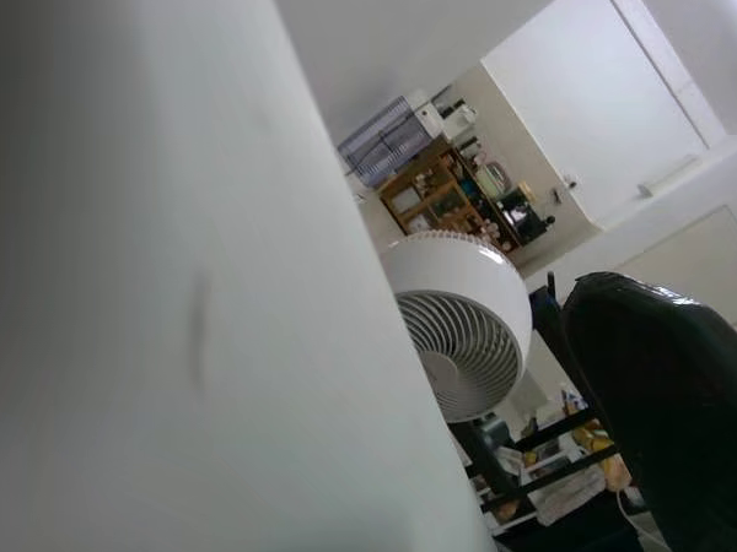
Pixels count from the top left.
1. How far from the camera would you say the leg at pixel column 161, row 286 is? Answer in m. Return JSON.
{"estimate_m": 0.079}
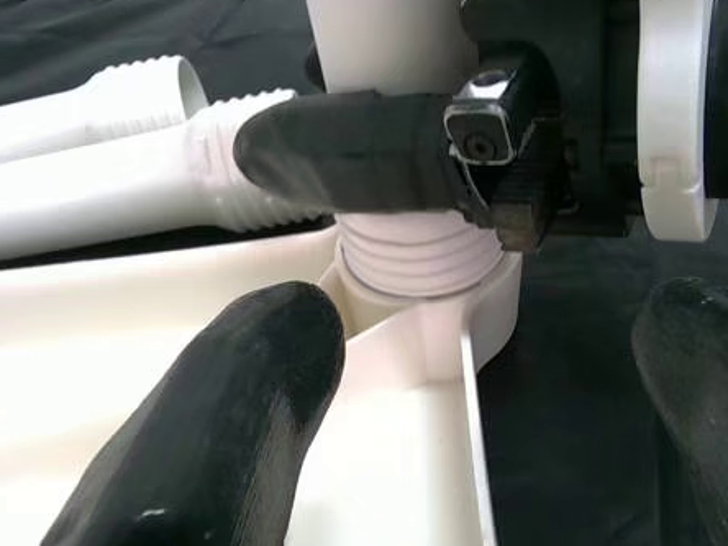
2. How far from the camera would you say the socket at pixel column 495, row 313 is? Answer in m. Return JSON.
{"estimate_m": 0.186}
